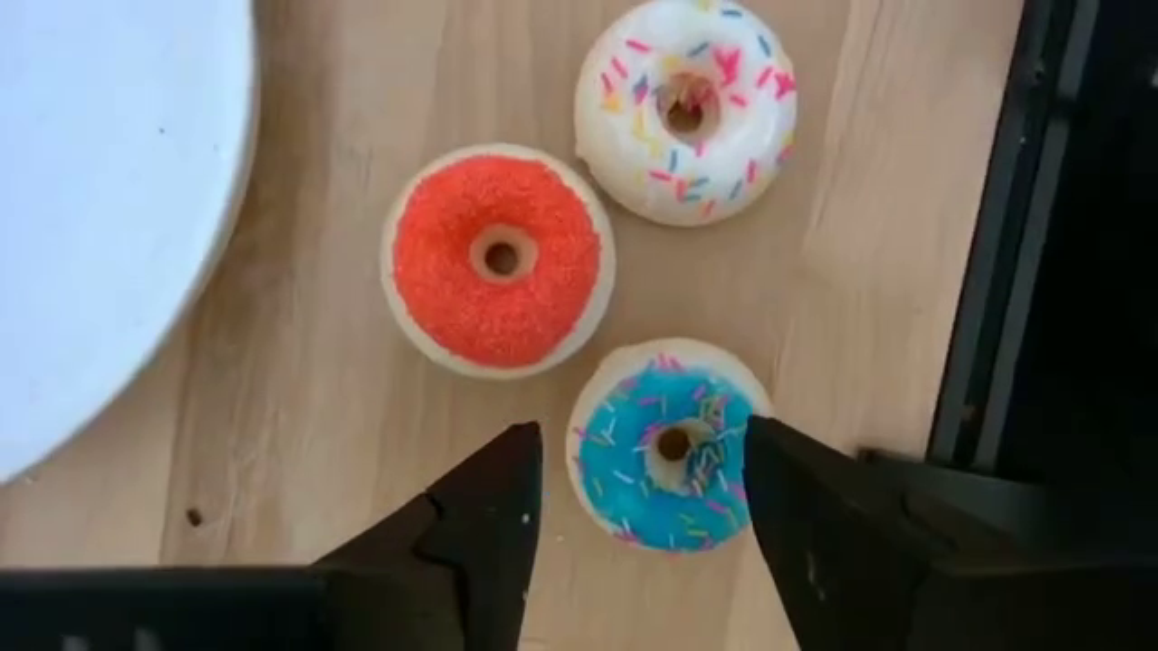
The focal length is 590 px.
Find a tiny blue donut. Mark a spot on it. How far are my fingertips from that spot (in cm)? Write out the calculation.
Where the fingertips would meet: at (637, 433), depth: about 11.0 cm
Tiny blue donut: at (670, 400), depth: about 13.1 cm
Forward = object depth - fingertip depth = 13.1 - 11.0 = 2.1 cm
Right of the fingertips: about 0.9 cm
Down from the fingertips: about -0.4 cm
Straight-line distance = sqrt(forward^2 + right^2 + down^2) = sqrt(2.1^2 + 0.9^2 + (-0.4)^2) = 2.3 cm
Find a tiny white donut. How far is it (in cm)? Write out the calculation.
Position in the image: (684, 91)
Edges: (574, 113), (795, 113)
Apparent span = 795 - 574 = 221 px
True span: about 4.9 cm
Depth = focal length * true span / apparent span = 590 * 4.9 / 221 = 13.1 cm
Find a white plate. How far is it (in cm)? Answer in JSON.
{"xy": [127, 71], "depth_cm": 12.5}
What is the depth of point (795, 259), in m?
0.150
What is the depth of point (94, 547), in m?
0.137
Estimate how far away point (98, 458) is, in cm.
13.6
